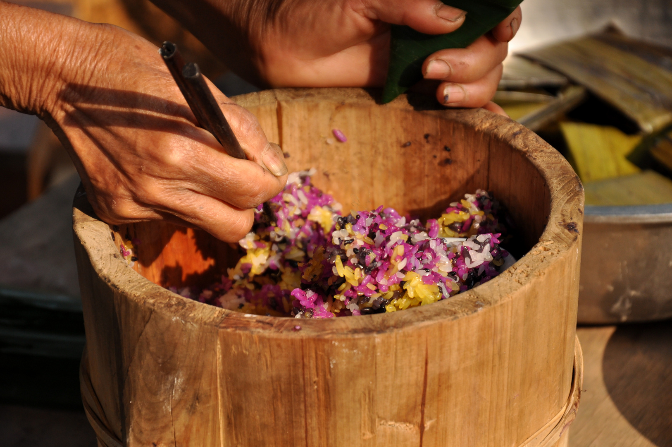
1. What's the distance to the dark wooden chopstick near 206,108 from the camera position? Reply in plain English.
The camera is separated from the dark wooden chopstick near 206,108 by 51.3 cm.
